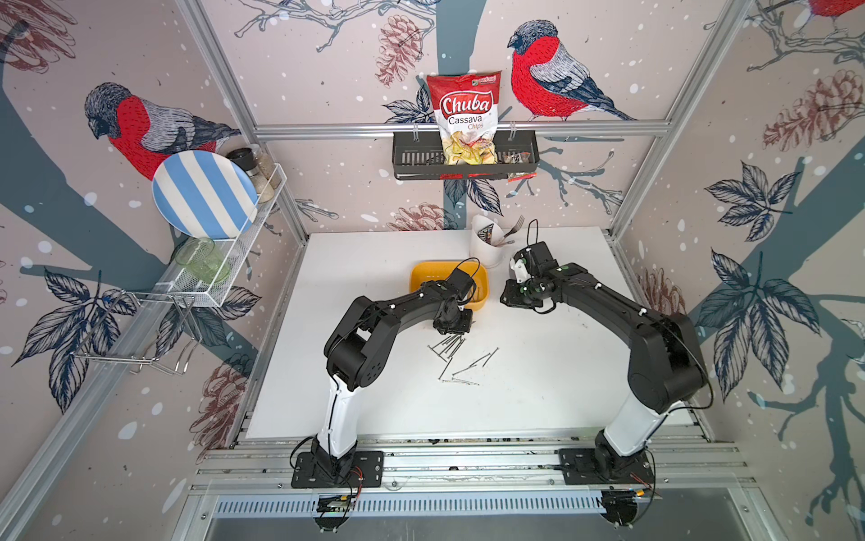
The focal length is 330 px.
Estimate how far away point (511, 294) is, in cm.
82.5
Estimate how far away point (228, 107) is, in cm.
87.0
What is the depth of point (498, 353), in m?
0.937
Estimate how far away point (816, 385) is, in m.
0.608
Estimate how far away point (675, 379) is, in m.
0.473
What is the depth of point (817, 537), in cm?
61.4
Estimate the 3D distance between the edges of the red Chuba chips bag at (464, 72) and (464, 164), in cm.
21.7
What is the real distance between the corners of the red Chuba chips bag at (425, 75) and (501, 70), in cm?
18.5
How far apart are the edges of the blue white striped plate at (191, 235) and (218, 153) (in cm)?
19.8
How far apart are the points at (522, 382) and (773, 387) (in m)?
0.523
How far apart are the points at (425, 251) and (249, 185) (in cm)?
62.3
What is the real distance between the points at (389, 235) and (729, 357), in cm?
107.0
